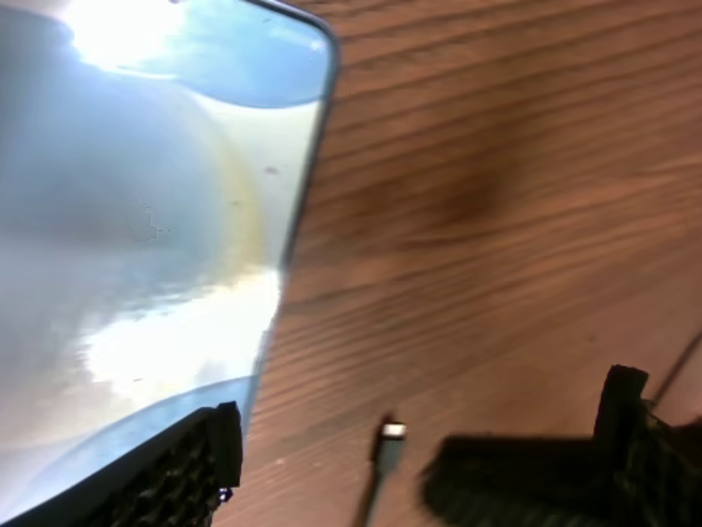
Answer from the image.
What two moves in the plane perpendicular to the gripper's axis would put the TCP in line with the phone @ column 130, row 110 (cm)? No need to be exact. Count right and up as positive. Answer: -6, 6
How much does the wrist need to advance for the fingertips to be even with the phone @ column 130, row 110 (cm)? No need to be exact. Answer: 4
